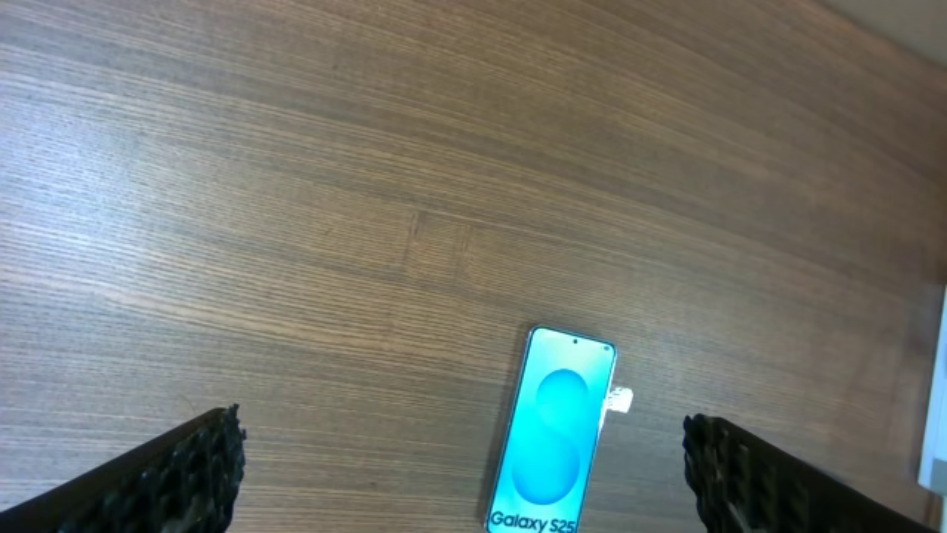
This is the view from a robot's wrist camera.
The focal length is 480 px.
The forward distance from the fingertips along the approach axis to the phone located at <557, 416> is 0.186 meters.
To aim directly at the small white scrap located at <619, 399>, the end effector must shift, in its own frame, down.
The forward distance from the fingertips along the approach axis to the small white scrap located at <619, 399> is 0.211 meters.
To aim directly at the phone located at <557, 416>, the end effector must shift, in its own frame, down.
